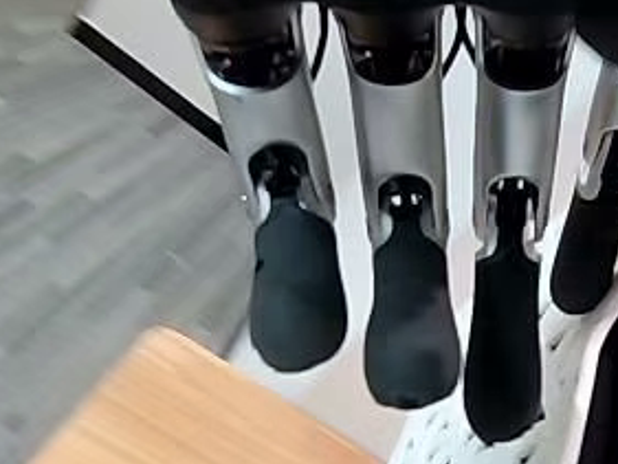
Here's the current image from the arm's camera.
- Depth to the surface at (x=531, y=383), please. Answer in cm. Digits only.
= 11.2
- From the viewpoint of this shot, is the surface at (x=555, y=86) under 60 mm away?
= No
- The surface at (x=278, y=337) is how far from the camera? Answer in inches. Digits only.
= 4.6
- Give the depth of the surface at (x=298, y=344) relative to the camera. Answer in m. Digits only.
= 0.116
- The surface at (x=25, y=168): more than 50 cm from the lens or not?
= Yes
